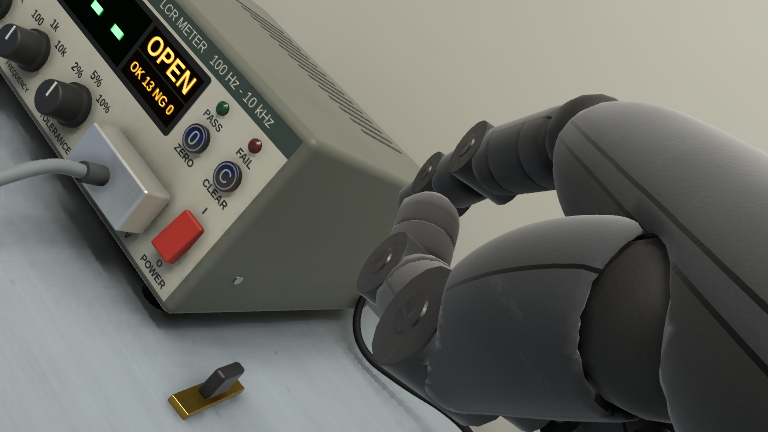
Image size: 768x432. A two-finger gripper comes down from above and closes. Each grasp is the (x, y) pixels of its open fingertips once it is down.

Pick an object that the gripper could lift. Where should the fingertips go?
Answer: [[193, 368], [232, 415]]

